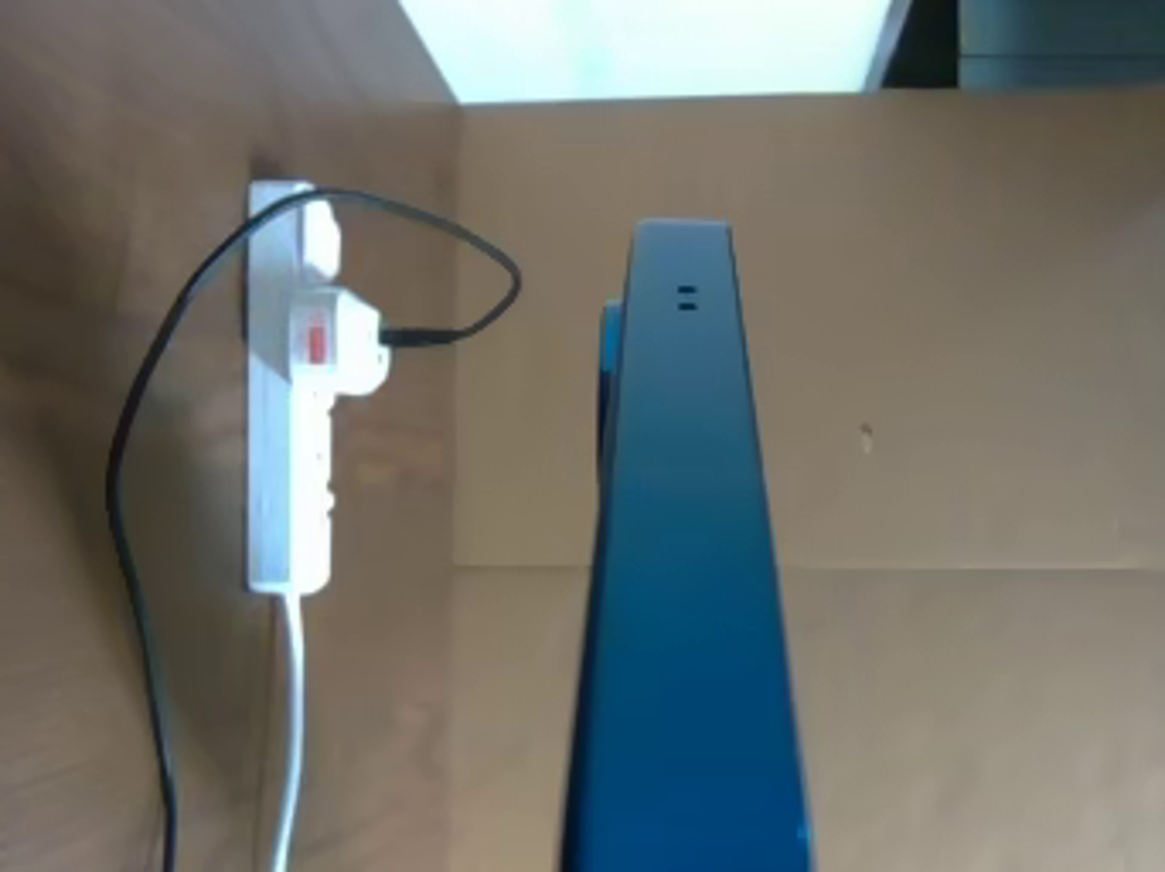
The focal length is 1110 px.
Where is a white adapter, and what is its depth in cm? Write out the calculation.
Location: (315, 352)
Edge pixels: (316, 202), (316, 590)
Size in pixels = 590 − 202 = 388 px
True size ≈ 20.0 cm
Distance from the camera = focal length × true size / size in pixels = 1110 × 20.0 / 388 = 57.2 cm
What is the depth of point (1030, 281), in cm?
90.6
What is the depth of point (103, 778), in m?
0.427
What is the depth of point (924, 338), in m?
0.916
